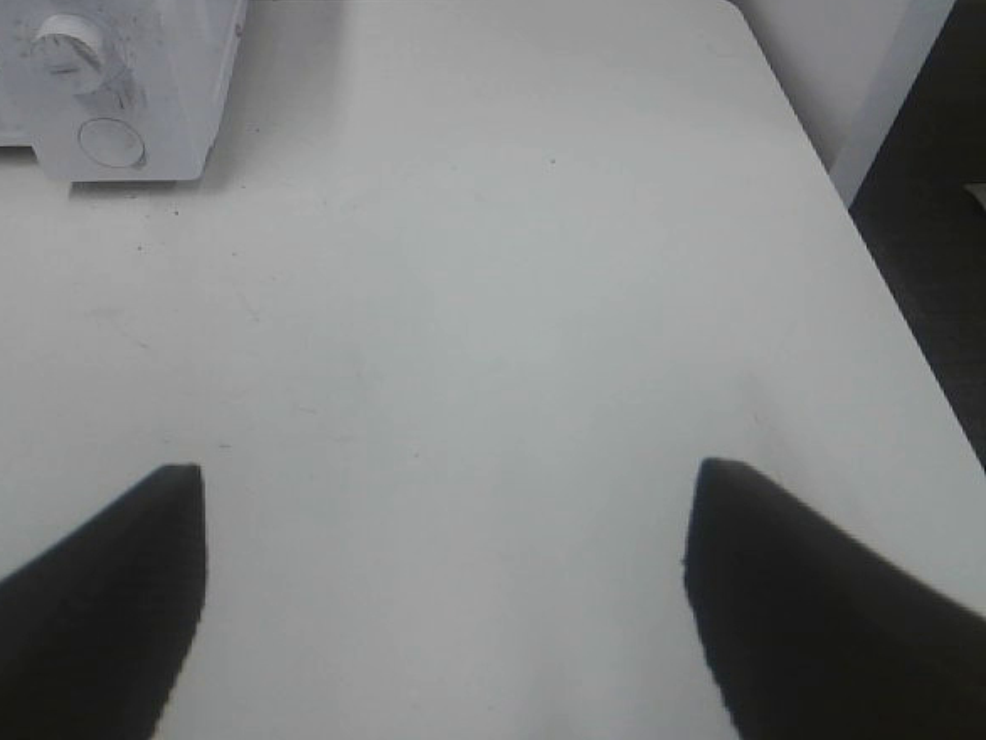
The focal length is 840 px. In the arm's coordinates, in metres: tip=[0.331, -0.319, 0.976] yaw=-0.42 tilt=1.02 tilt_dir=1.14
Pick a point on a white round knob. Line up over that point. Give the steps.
White round knob: pixel (69, 47)
Where the gripper would land: below the image
Gap right in the image ≈ -0.181 m
Gap up in the image ≈ 0.315 m
Image right, in the arm's axes = (cos(yaw), sin(yaw)) = (cos(-0.42), sin(-0.42)) = (0.913, -0.408)
Image up, in the arm's axes = (-sin(yaw), cos(yaw)) = (0.408, 0.913)
Move = gap right × image right + gap up × image up = -0.181 × (0.913, -0.408) + 0.315 × (0.408, 0.913) = (-0.037, 0.361) m
New position = tip + move = (0.331, -0.319) + (-0.037, 0.361) = (0.294, 0.042) m
Length of the move = √((-0.037)² + 0.361²) = 0.363 m
Lined up before the move (within 0.02 m)? 0.363 ≥ 0.02, so no
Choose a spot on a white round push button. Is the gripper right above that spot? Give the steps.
White round push button: pixel (113, 138)
Where the gripper would land: below the image
Gap right in the image ≈ -0.182 m
Gap up in the image ≈ 0.327 m
Image right, in the arm's axes = (cos(yaw), sin(yaw)) = (cos(-0.42), sin(-0.42)) = (0.913, -0.408)
Image up, in the arm's axes = (-sin(yaw), cos(yaw)) = (0.408, 0.913)
Move = gap right × image right + gap up × image up = -0.182 × (0.913, -0.408) + 0.327 × (0.408, 0.913) = (-0.033, 0.373) m
New position = tip + move = (0.331, -0.319) + (-0.033, 0.373) = (0.298, 0.054) m
Length of the move = √((-0.033)² + 0.373²) = 0.374 m
Lined up (within 0.02 m)? 0.374 ≥ 0.02, so no
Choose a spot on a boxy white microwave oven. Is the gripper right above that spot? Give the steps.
Boxy white microwave oven: pixel (130, 34)
Where the gripper would land: below the image
Gap right in the image ≈ -0.156 m
Gap up in the image ≈ 0.334 m
Image right, in the arm's axes = (cos(yaw), sin(yaw)) = (cos(-0.42), sin(-0.42)) = (0.913, -0.408)
Image up, in the arm's axes = (-sin(yaw), cos(yaw)) = (0.408, 0.913)
Move = gap right × image right + gap up × image up = -0.156 × (0.913, -0.408) + 0.334 × (0.408, 0.913) = (-0.006, 0.369) m
New position = tip + move = (0.331, -0.319) + (-0.006, 0.369) = (0.325, 0.050) m
Length of the move = √((-0.006)² + 0.369²) = 0.369 m
Lined up (within 0.02 m)? 0.369 ≥ 0.02, so no
